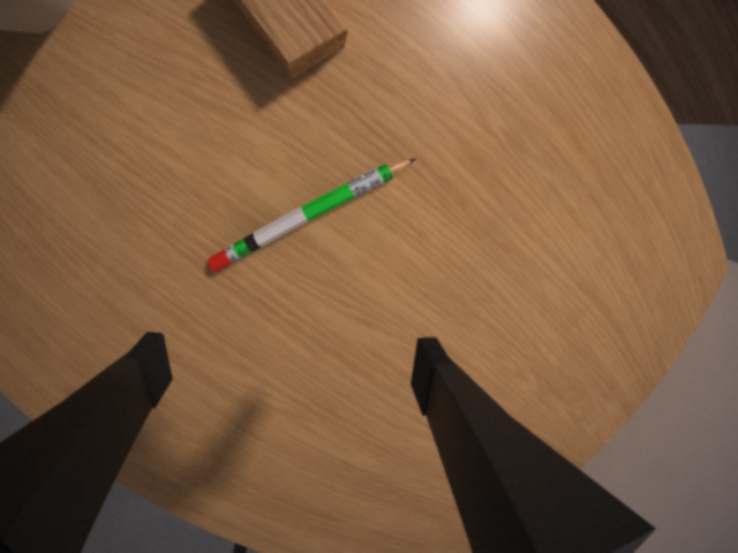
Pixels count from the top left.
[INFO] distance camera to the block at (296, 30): 6.1 inches
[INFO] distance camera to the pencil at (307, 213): 8.2 inches
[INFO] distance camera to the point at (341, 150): 8.2 inches
